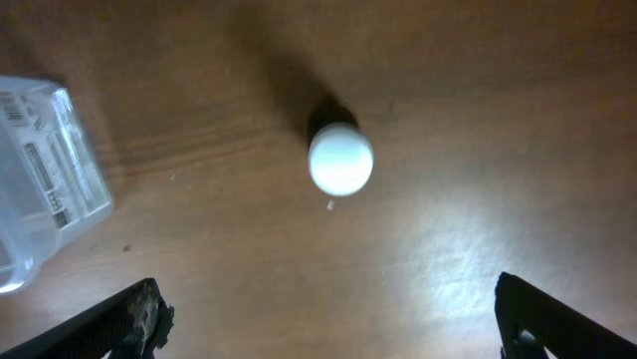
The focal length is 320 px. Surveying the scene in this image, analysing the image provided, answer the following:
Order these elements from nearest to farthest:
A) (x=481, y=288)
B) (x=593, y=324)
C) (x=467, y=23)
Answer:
(x=593, y=324), (x=467, y=23), (x=481, y=288)

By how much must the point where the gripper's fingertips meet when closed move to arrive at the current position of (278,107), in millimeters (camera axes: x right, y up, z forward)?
(-29, 90, 155)

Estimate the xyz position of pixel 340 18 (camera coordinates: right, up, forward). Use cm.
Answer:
(1.8, 11.6, 23.4)

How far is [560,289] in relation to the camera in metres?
0.289

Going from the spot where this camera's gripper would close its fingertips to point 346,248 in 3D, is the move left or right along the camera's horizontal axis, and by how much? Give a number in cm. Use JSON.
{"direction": "right", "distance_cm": 2.7}

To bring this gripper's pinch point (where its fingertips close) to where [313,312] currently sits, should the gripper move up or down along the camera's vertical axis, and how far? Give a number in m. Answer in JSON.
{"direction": "down", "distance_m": 0.088}

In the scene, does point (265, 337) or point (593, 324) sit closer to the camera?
point (593, 324)

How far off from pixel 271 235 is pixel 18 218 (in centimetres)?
16.3

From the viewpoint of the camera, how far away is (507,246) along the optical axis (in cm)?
27.9

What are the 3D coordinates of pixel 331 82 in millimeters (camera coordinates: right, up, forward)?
(12, 73, 245)

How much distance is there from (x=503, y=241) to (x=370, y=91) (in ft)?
0.569

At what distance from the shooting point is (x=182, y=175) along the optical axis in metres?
0.264

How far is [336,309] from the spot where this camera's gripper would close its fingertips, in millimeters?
219

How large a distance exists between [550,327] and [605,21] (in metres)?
0.272

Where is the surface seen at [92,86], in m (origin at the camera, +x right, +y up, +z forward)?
(-0.173, 0.071, 0.247)

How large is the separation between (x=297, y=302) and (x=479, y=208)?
0.179 meters

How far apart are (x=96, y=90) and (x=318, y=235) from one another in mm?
211

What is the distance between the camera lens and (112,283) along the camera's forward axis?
0.290 meters

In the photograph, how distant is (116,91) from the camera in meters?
0.248

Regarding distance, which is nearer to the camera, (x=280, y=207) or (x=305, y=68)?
(x=305, y=68)

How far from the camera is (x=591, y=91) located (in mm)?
245

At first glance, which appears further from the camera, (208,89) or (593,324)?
(208,89)

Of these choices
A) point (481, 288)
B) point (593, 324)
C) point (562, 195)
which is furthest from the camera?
point (481, 288)

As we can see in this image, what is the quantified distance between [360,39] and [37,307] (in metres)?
0.372

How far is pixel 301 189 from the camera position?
0.267m

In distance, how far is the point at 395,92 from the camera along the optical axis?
0.809ft

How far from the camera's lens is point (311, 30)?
0.236 metres
